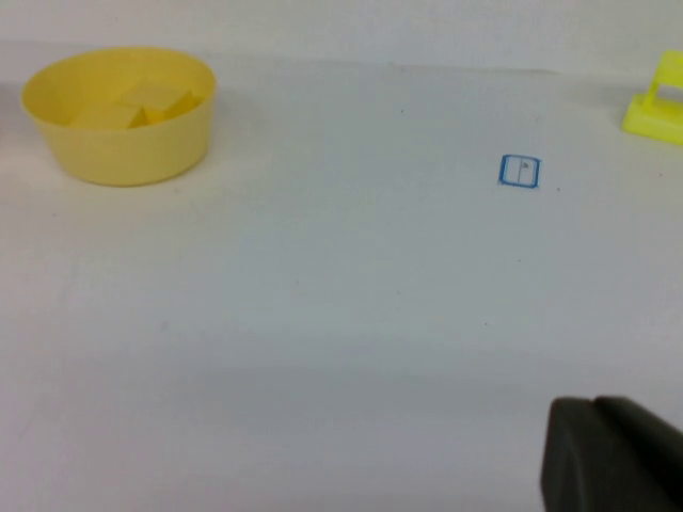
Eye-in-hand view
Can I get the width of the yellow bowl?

around 114 mm

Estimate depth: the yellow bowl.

around 413 mm

